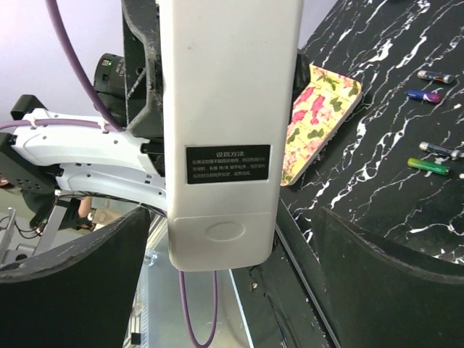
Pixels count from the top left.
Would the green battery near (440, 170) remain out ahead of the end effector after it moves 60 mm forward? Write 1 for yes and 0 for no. 1
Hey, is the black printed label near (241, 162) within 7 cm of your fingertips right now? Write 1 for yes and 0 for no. 1
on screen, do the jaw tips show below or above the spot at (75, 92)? below
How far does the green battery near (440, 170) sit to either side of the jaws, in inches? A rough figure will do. right 9 in
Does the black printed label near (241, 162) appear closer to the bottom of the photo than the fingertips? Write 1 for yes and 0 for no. 0
